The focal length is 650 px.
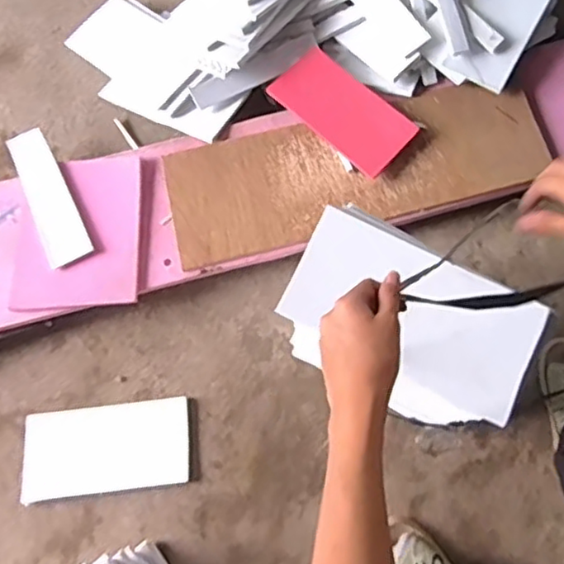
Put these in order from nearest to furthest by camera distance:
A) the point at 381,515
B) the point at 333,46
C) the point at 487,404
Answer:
the point at 381,515 → the point at 487,404 → the point at 333,46

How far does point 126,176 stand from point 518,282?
73.6 cm

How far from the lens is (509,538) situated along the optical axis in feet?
3.659

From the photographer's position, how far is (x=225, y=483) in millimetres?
1169

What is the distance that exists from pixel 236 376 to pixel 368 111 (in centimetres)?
53.4

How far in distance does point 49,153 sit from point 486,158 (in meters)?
0.804

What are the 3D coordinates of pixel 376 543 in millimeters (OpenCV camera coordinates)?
(56, 145, 397)

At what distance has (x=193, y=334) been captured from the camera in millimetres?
1220

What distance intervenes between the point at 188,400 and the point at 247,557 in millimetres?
267

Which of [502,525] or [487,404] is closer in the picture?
[487,404]

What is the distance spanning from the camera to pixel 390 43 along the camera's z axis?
3.883 feet

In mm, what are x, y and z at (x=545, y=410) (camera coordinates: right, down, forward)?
(455, 216, 1123)

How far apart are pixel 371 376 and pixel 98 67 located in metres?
1.054

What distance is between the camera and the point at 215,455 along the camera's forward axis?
1.177m

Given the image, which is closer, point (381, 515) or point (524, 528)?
point (381, 515)

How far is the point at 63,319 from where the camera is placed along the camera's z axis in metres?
1.235

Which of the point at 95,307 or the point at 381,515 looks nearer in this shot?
the point at 381,515

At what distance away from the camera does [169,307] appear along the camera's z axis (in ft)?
4.019

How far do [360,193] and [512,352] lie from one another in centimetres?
53.6

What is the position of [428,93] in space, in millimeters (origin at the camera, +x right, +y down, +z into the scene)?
(278, -358, 1173)

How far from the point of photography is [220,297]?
1.223m

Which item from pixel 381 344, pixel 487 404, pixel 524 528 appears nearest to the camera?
pixel 381 344

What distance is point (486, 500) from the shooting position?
44.38 inches
